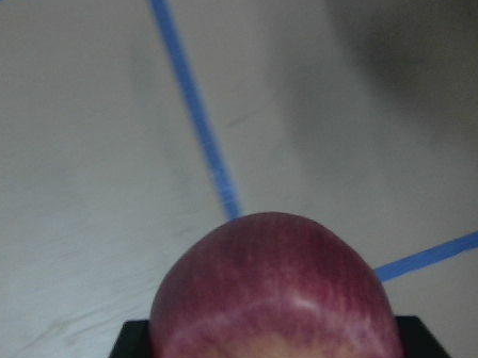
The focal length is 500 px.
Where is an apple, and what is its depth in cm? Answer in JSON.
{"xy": [271, 319], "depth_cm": 11.9}
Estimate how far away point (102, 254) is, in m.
0.301
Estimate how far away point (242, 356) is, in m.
0.120
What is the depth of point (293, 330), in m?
0.119
